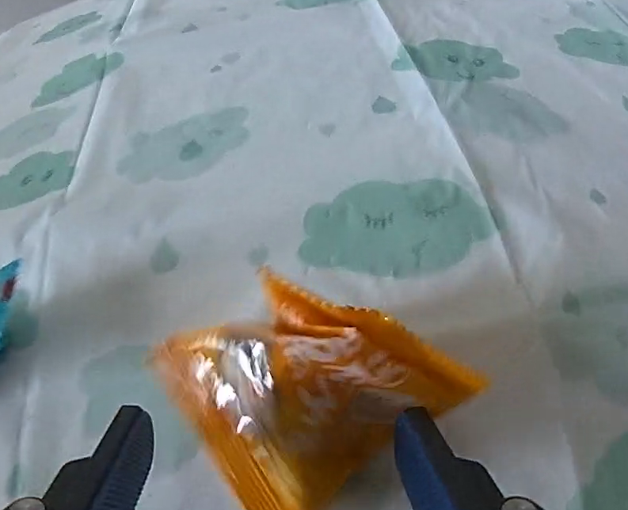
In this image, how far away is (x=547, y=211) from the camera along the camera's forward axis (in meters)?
0.171

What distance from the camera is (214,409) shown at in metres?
0.120

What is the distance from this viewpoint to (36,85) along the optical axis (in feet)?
0.963

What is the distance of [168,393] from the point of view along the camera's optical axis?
0.148m

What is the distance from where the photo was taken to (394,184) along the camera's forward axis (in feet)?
0.614

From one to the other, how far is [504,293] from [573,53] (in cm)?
17.4

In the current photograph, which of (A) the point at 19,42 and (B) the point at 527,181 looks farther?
(A) the point at 19,42

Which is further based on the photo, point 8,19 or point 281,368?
point 8,19

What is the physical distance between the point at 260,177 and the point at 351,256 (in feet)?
0.183

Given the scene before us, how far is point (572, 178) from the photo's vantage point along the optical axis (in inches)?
7.08

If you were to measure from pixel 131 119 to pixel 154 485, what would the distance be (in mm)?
187

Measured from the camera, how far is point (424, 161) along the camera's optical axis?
193 mm

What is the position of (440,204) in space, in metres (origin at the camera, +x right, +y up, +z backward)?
(0.048, 0.019, -0.179)

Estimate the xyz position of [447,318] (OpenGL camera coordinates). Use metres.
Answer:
(0.043, -0.020, -0.151)

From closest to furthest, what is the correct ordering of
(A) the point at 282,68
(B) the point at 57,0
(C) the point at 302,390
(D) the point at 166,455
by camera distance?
(C) the point at 302,390 < (D) the point at 166,455 < (A) the point at 282,68 < (B) the point at 57,0

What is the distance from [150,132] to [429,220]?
0.474ft

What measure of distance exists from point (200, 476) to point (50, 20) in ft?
1.433

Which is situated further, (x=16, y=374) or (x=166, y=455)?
(x=16, y=374)

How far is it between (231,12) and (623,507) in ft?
1.115

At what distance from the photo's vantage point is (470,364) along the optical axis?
141 mm

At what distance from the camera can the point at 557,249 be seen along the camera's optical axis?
0.161m

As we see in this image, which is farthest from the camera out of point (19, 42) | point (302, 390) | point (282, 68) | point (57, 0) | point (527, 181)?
point (57, 0)

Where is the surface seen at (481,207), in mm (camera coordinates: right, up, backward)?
(63, 18, -176)
